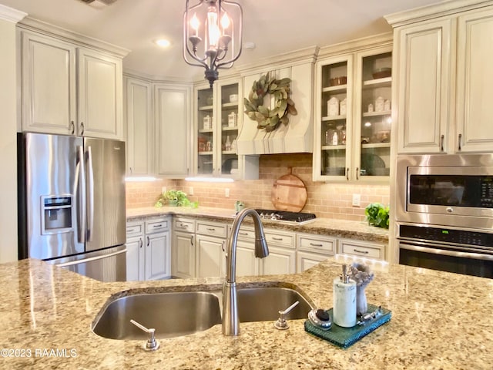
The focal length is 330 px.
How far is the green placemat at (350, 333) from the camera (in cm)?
95.2
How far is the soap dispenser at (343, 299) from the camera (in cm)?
97.0
